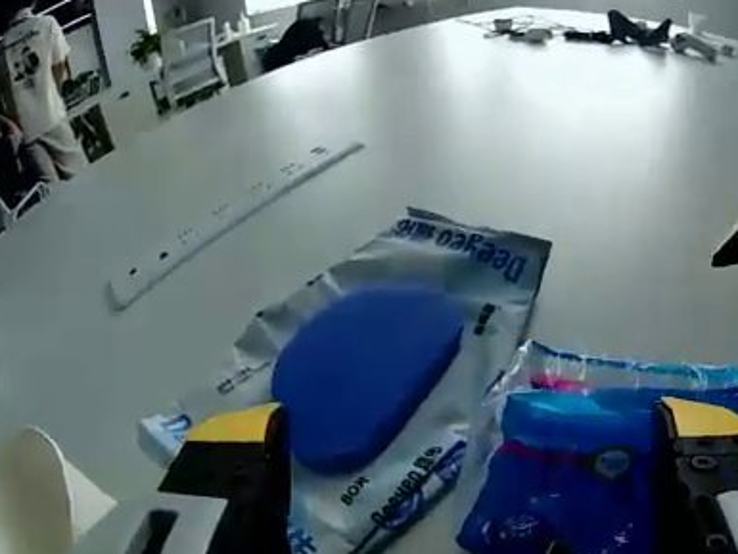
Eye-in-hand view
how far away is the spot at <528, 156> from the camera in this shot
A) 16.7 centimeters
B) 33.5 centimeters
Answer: B
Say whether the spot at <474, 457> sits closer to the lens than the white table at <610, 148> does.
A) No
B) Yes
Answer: B
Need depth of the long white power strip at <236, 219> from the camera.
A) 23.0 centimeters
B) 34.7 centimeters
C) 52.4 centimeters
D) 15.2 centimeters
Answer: B
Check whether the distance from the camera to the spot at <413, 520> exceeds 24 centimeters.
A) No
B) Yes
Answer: A
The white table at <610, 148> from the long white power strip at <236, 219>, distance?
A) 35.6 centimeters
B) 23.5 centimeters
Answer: A
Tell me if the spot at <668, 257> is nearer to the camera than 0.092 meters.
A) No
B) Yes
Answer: A
